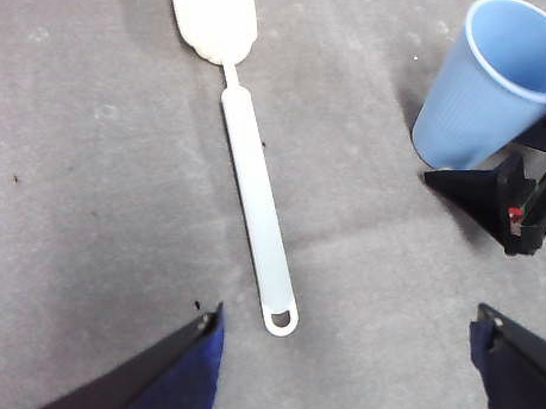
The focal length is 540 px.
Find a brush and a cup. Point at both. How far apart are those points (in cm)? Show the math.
Brush: at (252, 202), depth ~ 32.3 cm
Cup: at (495, 82), depth ~ 31.1 cm
Difference in the image plane ~ 15.8 cm
Depth difference = 32.3 - 31.1 = 1.2 cm
Straight-line distance = sqrt(difference in the image plane**2 + depth difference**2) = sqrt(15.8**2 + 1.2**2) = 15.8 cm
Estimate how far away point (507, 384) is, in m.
0.11
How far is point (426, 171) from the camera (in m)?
0.40
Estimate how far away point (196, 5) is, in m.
0.35
